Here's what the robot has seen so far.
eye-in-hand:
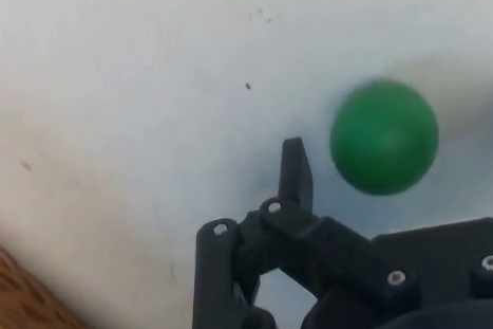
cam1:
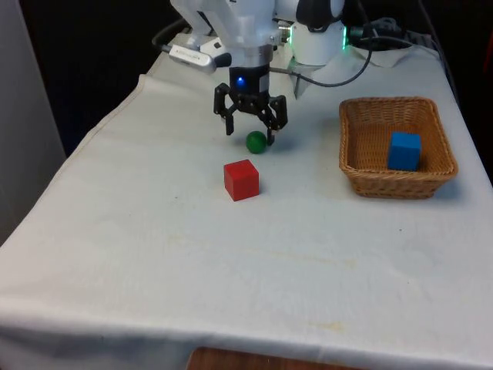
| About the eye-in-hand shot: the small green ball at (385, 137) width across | 4 cm |
